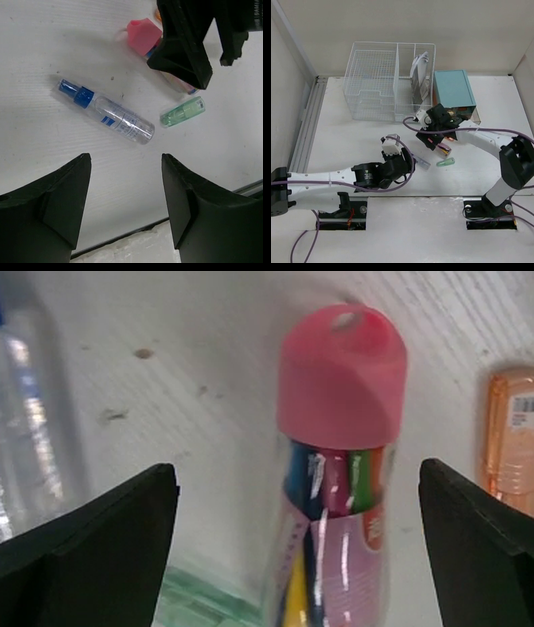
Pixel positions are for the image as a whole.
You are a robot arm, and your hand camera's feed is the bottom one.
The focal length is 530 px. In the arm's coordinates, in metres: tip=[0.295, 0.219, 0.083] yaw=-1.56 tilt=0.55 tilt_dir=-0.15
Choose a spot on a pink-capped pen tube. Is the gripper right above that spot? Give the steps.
Pink-capped pen tube: at (334, 480)
Going straight down, the gripper lands at: (293, 443)
Offset right in the image ≈ 0.013 m
Offset up in the image ≈ -0.013 m
Image right, in the arm's axes = (cos(yaw), sin(yaw)) = (cos(-1.56), sin(-1.56)) = (0.011, -1.000)
Image up, in the arm's axes = (-sin(yaw), cos(yaw)) = (1.000, 0.011)
Move = offset right · image right + offset up · image up = 0.013 · (0.011, -1.000) + (-0.013) · (1.000, 0.011) = (-0.013, -0.013) m
Target = tip + move = (0.295, 0.219) + (-0.013, -0.013) = (0.282, 0.206) m
Distance to move = √((-0.013)² + (-0.013)²) = 0.018 m
Lined up (within 0.02 m)? 0.018 < 0.02, so yes
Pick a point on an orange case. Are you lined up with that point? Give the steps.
Orange case: at (522, 438)
Going straight down, the gripper lands at: (293, 443)
Offset right in the image ≈ 0.088 m
Offset up in the image ≈ -0.012 m
Image right, in the arm's axes = (cos(yaw), sin(yaw)) = (cos(-1.56), sin(-1.56)) = (0.011, -1.000)
Image up, in the arm's axes = (-sin(yaw), cos(yaw)) = (1.000, 0.011)
Move = offset right · image right + offset up · image up = 0.088 · (0.011, -1.000) + (-0.012) · (1.000, 0.011) = (-0.011, -0.088) m
Target = tip + move = (0.295, 0.219) + (-0.011, -0.088) = (0.284, 0.131) m
Distance to move = √((-0.011)² + (-0.088)²) = 0.089 m
Lined up (within 0.02 m)? 0.089 ≥ 0.02, so no
